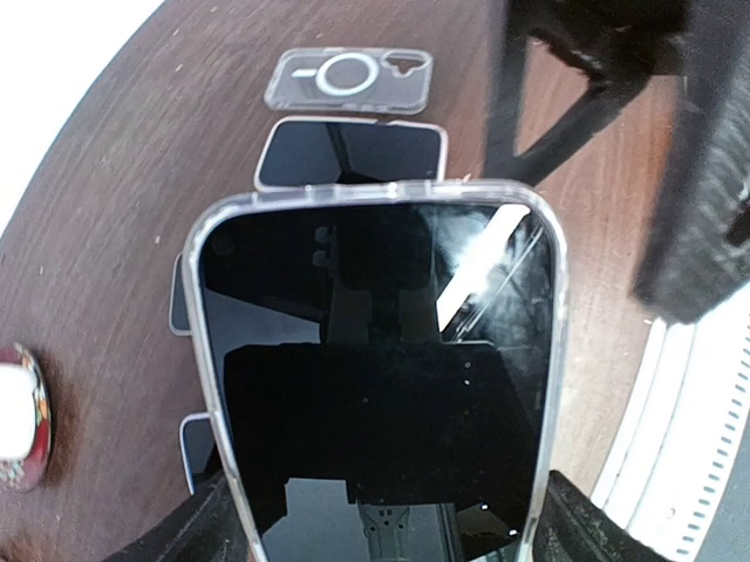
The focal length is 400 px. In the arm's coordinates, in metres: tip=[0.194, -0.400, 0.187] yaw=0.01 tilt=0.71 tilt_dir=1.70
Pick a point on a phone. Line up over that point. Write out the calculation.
Phone: pixel (311, 151)
Going straight down, the gripper lands at: (390, 497)
Offset right in the picture ≈ -0.082 m
Offset up in the picture ≈ 0.222 m
Picture right, in the arm's axes = (cos(yaw), sin(yaw)) = (cos(0.01), sin(0.01)) = (1.000, 0.010)
Picture up, in the arm's axes = (-sin(yaw), cos(yaw)) = (-0.010, 1.000)
Move = offset right × picture right + offset up × picture up = -0.082 × (1.000, 0.010) + 0.222 × (-0.010, 1.000) = (-0.084, 0.221) m
New position = tip + move = (0.194, -0.400) + (-0.084, 0.221) = (0.110, -0.179) m
Length of the move = √((-0.084)² + 0.221²) = 0.236 m
Lined up already (within 0.02 m)? 0.236 ≥ 0.02, so no
